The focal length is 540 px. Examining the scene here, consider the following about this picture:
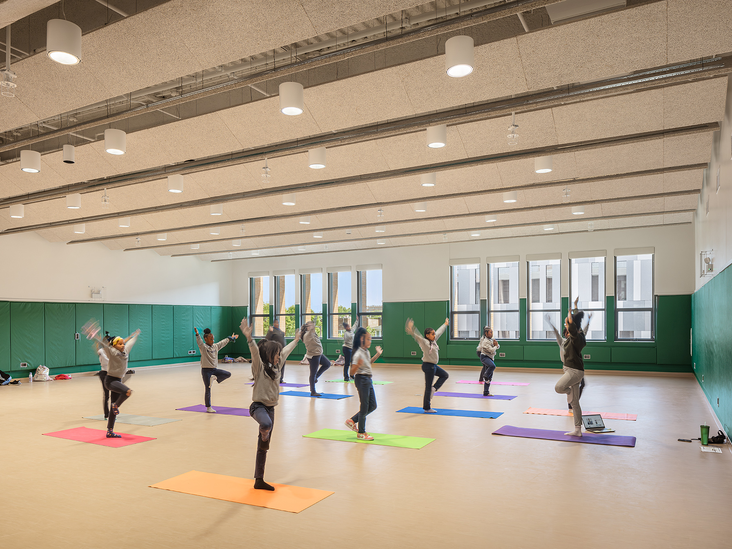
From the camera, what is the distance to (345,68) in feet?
25.0

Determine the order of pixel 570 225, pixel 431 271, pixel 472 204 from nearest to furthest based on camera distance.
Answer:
pixel 472 204, pixel 570 225, pixel 431 271

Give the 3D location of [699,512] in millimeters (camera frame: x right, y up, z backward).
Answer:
(2799, -1999, -4600)

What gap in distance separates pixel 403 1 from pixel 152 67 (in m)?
3.11

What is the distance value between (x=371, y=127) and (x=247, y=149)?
229cm

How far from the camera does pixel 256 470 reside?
5.17 meters

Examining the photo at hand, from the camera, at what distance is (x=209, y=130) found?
8643 millimetres

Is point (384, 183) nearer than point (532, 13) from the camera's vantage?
No

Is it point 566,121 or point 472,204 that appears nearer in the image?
point 566,121

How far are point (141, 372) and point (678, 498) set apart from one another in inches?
661

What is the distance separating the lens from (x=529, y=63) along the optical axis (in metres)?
6.29

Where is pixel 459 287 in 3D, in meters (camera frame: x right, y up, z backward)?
(3.28, -0.47, -19.01)

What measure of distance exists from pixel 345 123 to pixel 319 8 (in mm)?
2616

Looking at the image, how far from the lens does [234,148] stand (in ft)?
28.9

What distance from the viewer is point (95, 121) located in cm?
775

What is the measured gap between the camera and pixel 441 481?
5461 millimetres

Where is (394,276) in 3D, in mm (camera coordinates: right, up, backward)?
(1046, -74, -19897)

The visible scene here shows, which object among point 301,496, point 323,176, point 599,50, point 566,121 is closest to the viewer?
point 301,496

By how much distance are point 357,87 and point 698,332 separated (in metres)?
10.1

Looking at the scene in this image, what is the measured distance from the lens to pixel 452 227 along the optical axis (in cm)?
1571

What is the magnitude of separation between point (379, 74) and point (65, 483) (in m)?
5.95

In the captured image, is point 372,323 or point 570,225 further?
point 372,323

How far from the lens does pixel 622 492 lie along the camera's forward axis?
16.7 ft
